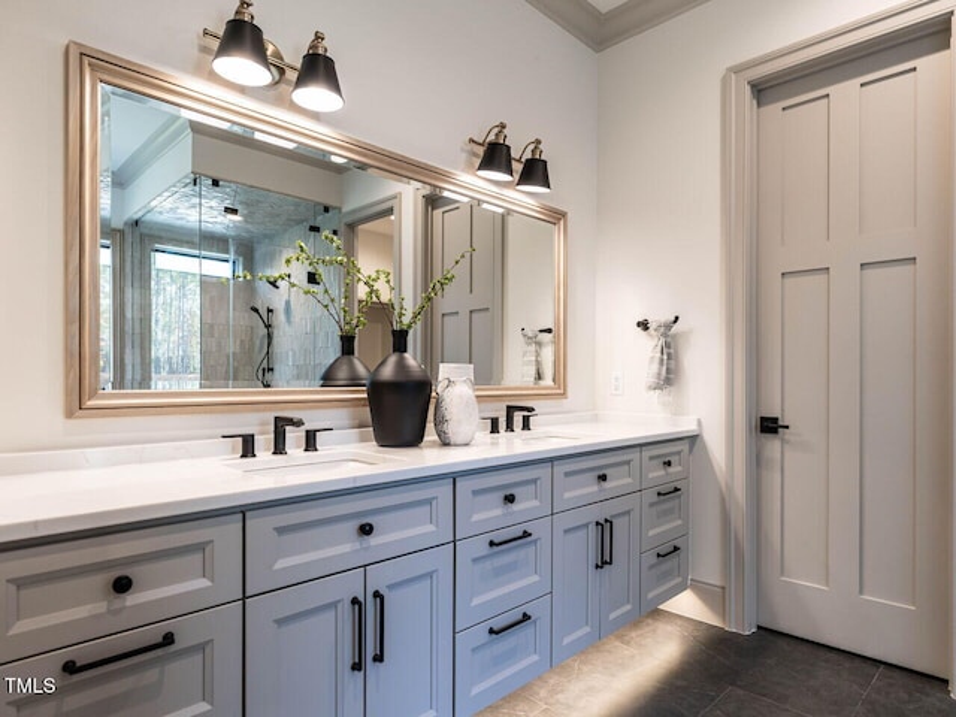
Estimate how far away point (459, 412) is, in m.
1.934
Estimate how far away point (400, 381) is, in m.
1.850
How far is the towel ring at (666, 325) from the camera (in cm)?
278.1
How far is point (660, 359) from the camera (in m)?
2.670
